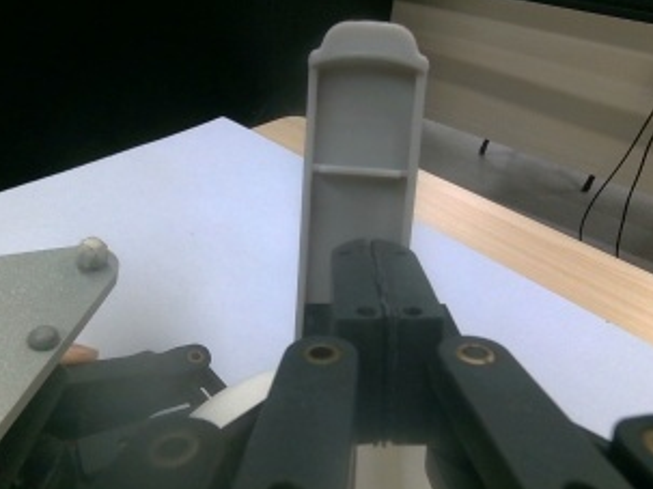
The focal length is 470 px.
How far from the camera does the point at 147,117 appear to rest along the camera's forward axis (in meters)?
0.755

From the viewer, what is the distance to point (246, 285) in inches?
11.82

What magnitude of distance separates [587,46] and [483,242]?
1060 mm

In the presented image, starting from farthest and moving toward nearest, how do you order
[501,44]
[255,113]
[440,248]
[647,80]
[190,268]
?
[501,44] > [647,80] > [255,113] > [440,248] > [190,268]

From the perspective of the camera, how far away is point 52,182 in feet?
1.286

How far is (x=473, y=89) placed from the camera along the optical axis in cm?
141.0

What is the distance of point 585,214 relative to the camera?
1.582 m

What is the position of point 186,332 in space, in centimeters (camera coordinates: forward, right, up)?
(26.8, -8.0, -5.1)

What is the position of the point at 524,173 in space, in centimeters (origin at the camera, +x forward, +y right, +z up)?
(179.6, 76.1, 27.3)

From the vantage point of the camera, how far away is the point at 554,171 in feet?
5.914

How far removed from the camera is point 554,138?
132.4 centimetres

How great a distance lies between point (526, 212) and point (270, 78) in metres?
1.049

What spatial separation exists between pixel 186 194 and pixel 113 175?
0.247ft

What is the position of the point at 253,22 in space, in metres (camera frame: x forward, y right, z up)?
(0.838, -0.131, 0.397)

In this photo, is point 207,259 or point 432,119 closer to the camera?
point 207,259

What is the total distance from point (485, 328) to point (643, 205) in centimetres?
172.0

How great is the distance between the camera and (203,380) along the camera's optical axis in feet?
0.476

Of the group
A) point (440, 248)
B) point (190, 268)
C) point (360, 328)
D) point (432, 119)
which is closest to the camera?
point (360, 328)

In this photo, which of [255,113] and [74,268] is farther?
[255,113]

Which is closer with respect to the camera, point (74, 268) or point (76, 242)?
point (74, 268)

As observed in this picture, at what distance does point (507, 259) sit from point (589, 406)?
145 millimetres

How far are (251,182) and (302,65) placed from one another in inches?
26.55

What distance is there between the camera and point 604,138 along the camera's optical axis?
123.8 centimetres
